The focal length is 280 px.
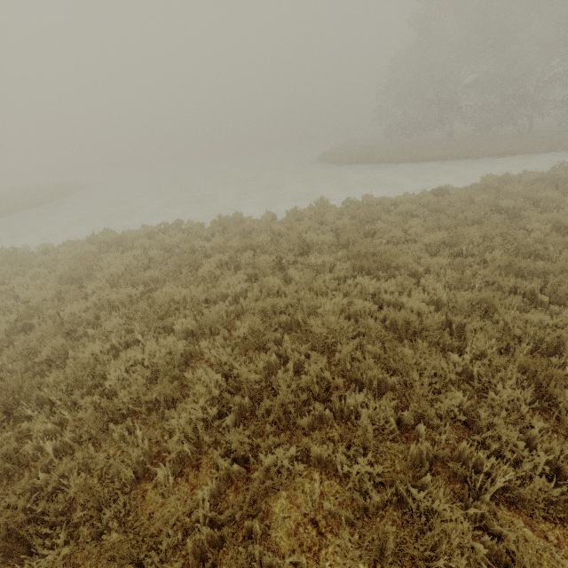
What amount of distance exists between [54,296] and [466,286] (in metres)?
9.64

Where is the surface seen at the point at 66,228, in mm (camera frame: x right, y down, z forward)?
(-12491, -3180, 16281)

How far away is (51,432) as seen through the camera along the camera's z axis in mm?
3896

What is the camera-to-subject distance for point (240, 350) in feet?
16.5

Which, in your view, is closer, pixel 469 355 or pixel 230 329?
pixel 469 355

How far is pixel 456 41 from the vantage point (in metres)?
30.1

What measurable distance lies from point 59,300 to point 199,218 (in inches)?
373

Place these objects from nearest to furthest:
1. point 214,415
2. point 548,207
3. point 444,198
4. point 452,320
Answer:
point 214,415, point 452,320, point 548,207, point 444,198

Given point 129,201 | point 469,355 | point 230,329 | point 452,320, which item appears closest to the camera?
point 469,355

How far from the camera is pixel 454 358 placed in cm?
417

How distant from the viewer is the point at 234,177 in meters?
29.0

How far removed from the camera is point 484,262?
7.27 meters

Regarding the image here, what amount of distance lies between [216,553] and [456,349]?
4.28 meters

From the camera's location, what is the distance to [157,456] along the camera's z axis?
3.59 metres

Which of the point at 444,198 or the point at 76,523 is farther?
the point at 444,198

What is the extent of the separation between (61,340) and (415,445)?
19.4ft

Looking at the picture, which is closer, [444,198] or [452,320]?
[452,320]

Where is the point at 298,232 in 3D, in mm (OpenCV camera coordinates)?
(497, -1731, 9633)

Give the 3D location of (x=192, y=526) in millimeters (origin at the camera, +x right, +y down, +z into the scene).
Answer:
(-897, 2370, 2773)
